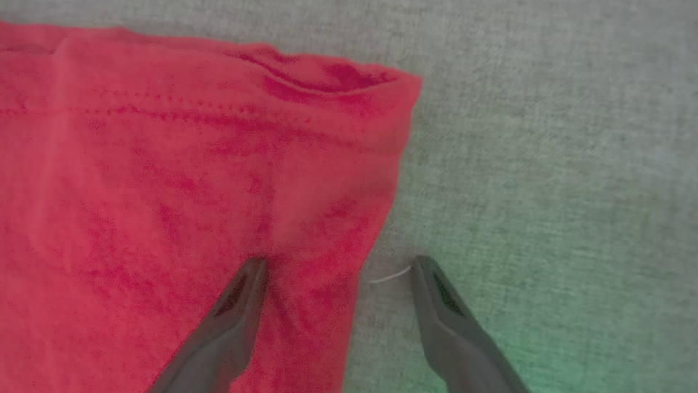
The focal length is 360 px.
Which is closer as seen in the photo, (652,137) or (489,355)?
(489,355)

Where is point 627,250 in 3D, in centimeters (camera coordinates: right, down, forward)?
(8.6, 1.7, 11.3)

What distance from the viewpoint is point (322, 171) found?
103mm

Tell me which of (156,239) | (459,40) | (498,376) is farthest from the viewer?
(459,40)

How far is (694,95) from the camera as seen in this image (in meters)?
0.116

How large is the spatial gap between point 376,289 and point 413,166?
0.042m

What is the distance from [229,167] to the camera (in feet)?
0.364

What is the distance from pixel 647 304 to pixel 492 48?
0.093 m

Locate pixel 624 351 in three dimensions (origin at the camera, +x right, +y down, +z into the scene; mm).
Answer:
(84, 47, 110)

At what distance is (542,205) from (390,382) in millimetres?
74

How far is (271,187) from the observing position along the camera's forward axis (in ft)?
0.350

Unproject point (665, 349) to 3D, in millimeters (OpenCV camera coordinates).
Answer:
(96, 46, 109)

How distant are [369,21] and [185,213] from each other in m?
0.089

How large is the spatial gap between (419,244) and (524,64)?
0.069m

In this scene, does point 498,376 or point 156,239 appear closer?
point 498,376

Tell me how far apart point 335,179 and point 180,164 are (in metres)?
0.050

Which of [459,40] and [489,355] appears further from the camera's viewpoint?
[459,40]

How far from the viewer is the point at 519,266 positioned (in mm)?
115

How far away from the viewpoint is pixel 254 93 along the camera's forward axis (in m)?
0.108

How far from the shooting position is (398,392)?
0.112m

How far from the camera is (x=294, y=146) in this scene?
0.353 ft

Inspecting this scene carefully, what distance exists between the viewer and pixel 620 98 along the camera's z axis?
11.8 cm

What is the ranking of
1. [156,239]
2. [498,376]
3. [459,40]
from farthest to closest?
[459,40] → [156,239] → [498,376]
